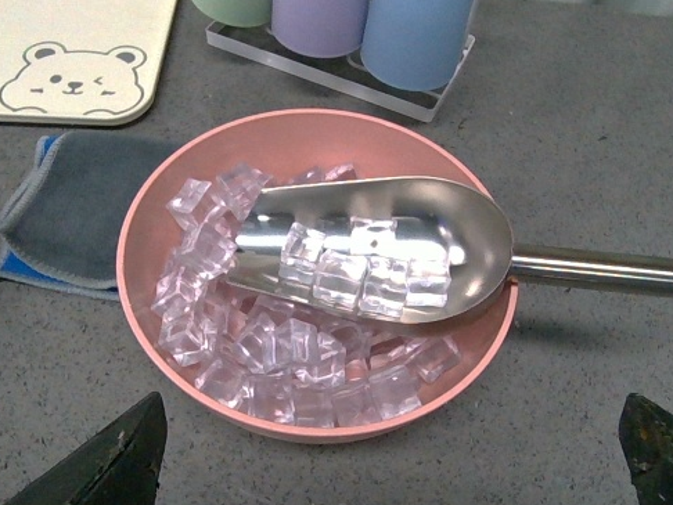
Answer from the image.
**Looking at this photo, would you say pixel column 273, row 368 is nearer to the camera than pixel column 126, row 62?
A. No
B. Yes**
B

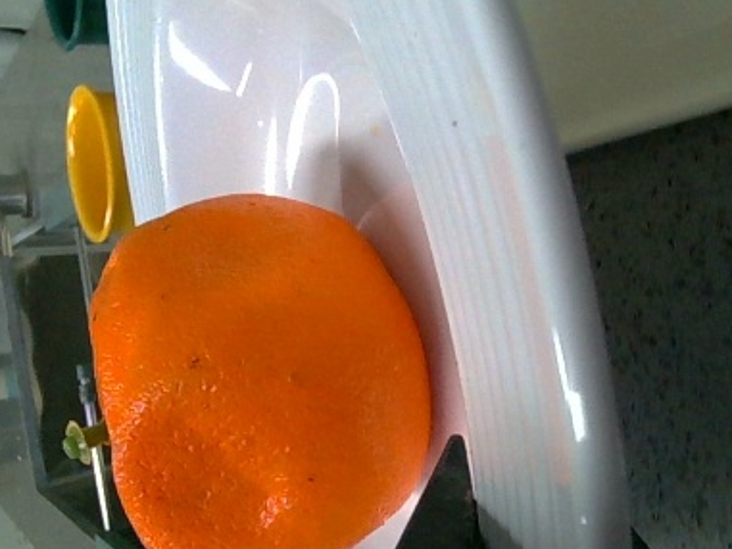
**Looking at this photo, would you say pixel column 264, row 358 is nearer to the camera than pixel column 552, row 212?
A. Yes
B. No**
B

